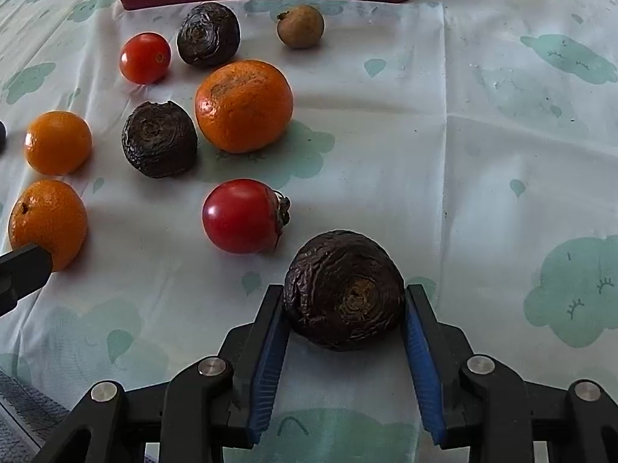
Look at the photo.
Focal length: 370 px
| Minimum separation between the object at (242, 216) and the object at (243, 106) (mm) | 21 |
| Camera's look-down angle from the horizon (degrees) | 66 |
